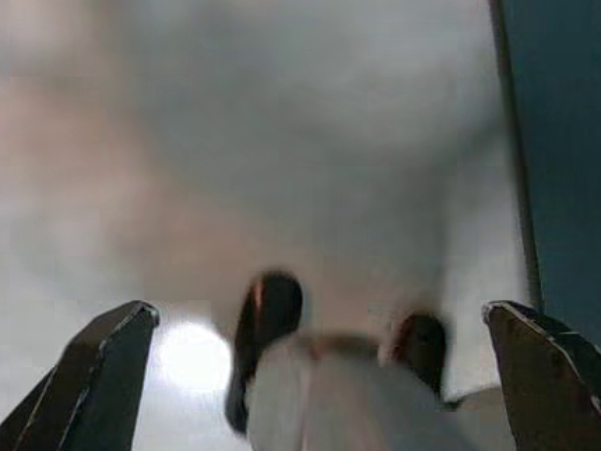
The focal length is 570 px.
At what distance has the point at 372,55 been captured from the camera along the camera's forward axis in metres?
0.667

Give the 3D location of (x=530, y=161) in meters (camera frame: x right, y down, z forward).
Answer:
(0.290, -0.081, 0.729)

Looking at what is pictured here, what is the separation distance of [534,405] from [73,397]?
0.072 m

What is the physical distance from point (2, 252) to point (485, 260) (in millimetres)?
541

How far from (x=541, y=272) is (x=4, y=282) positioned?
2.079 ft

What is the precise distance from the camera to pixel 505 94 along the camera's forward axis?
27.36 inches

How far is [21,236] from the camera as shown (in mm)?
586

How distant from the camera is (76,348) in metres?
0.085

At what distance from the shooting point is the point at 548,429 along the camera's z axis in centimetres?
8.9

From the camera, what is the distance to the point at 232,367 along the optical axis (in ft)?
2.024

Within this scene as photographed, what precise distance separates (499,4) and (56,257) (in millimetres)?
593

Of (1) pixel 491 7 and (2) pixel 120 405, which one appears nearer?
(2) pixel 120 405

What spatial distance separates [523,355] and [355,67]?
60.1cm

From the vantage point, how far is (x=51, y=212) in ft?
1.944

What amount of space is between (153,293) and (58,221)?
0.126 m

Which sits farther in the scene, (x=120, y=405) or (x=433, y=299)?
(x=433, y=299)

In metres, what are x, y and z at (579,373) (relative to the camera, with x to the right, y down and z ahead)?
(0.040, 0.021, 0.082)

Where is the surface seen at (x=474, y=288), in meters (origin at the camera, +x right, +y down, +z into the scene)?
(0.205, 0.074, 0.681)

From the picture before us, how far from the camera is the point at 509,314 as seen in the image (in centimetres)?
10.7

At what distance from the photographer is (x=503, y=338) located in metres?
0.108
